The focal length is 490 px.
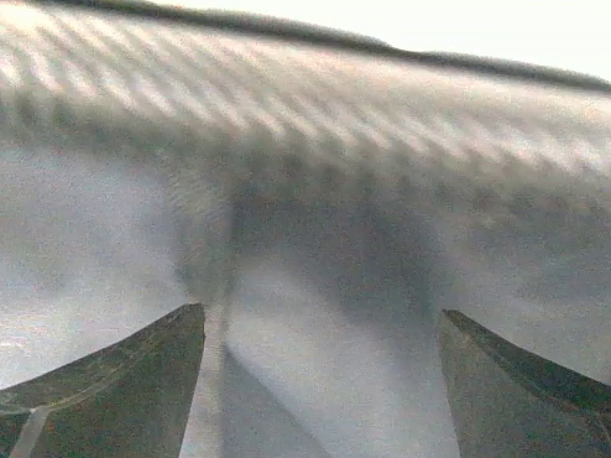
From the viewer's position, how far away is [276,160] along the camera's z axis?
152 mm

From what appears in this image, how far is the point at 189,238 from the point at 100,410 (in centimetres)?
7.8

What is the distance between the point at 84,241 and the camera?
0.512ft

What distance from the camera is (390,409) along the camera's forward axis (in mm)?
182

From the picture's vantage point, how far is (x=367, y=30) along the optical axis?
0.470 feet

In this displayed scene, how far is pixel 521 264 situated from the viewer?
0.560 ft

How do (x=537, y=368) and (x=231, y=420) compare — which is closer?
(x=537, y=368)

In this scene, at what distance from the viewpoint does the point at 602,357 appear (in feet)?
0.608

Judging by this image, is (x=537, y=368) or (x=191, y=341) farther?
(x=191, y=341)

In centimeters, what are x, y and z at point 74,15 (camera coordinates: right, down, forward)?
(-6.5, -6.0, 13.9)

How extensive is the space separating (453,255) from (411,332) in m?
0.032

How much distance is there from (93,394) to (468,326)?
90mm

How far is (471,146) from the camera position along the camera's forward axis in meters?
0.155

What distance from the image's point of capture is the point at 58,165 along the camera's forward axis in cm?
14.8

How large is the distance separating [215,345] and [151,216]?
0.164 feet

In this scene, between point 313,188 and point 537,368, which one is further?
point 313,188

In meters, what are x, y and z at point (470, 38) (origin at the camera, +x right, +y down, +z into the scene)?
(0.050, -0.058, 0.145)

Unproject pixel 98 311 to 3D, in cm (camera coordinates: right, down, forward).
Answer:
(-6.9, 2.7, 16.3)

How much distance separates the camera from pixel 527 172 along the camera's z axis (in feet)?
0.521

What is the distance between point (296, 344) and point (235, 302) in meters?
0.027

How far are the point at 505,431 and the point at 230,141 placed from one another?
107 millimetres
